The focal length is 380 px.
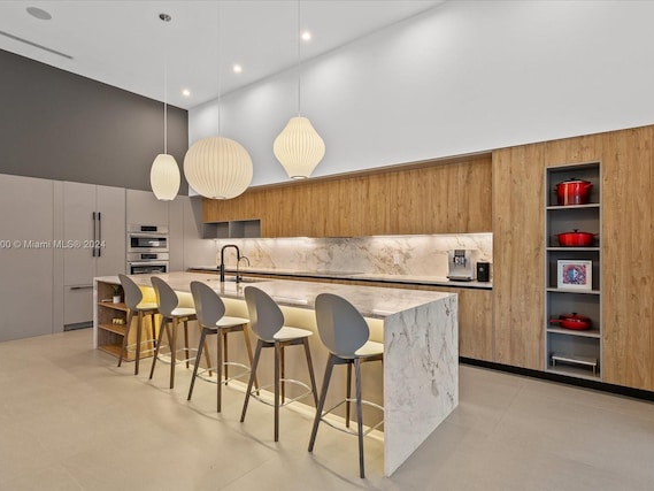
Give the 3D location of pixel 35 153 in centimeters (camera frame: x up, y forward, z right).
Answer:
(131, 536, -415)

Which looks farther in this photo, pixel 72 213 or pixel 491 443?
pixel 72 213

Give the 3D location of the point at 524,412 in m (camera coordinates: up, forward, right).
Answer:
(-1.28, 2.90, 1.52)

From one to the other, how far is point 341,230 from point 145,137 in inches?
159

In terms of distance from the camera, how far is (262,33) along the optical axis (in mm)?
4811

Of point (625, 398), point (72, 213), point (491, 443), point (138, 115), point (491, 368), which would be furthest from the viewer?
point (138, 115)

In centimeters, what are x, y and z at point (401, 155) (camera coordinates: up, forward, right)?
(108, 457, 90)

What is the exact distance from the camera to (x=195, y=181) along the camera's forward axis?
3.49 metres

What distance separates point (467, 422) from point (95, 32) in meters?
5.87

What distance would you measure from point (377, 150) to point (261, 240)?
305 cm

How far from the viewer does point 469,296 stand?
399 cm

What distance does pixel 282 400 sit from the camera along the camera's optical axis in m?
2.99

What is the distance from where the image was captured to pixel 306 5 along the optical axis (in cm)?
421

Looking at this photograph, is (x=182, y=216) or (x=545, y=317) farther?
(x=182, y=216)

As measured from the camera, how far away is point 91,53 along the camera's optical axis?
5190 mm

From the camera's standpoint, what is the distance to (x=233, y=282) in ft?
12.7

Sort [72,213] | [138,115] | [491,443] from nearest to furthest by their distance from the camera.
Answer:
1. [491,443]
2. [72,213]
3. [138,115]

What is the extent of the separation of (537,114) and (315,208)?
3.07 meters

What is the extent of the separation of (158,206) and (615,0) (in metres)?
6.62

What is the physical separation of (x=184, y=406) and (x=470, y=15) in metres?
4.67

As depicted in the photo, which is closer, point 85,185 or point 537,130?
point 537,130

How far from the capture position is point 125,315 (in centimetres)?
462

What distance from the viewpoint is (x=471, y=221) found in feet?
13.9
